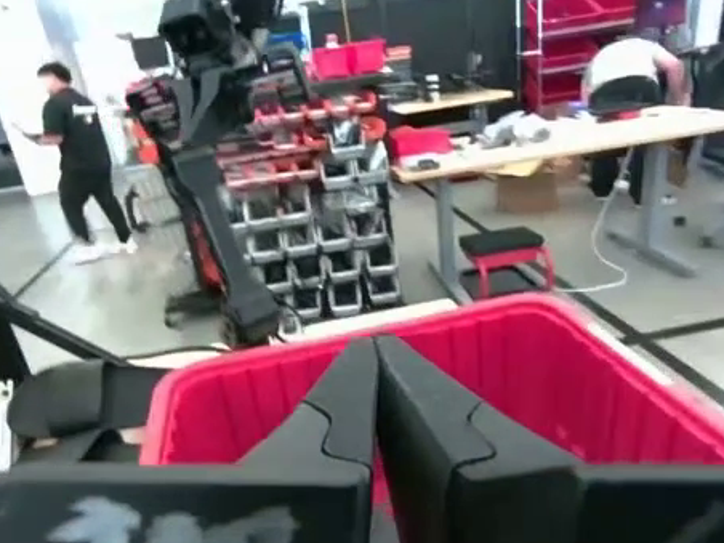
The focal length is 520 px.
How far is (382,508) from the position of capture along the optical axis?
57.2 centimetres

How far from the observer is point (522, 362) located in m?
0.59

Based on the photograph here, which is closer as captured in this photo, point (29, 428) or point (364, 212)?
point (29, 428)

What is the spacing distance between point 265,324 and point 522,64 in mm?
4883

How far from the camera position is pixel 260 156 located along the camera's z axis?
246.3cm

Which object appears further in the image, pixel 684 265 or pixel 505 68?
pixel 505 68

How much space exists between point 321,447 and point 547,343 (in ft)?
1.80

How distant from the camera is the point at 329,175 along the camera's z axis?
249.6cm

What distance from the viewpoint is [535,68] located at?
15.664 ft

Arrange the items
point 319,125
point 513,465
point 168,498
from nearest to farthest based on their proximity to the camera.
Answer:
point 168,498 < point 513,465 < point 319,125

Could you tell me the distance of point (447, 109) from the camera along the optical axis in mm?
4481

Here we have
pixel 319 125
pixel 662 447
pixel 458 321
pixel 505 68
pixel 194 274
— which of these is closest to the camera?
pixel 662 447

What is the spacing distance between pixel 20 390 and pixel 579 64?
5212mm

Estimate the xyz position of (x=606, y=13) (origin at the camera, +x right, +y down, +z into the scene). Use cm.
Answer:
(215.7, -229.1, 473.2)

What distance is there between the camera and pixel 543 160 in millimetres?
2511

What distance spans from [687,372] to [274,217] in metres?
1.97

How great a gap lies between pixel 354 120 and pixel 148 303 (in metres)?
1.84

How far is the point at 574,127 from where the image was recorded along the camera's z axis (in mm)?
2949

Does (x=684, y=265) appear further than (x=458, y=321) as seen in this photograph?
Yes

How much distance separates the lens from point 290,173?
2.45 m

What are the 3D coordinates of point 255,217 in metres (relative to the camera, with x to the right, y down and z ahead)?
(-0.531, -0.270, 2.532)

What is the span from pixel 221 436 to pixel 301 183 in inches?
80.83

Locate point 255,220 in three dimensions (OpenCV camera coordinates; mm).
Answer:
(-526, -252, 2509)
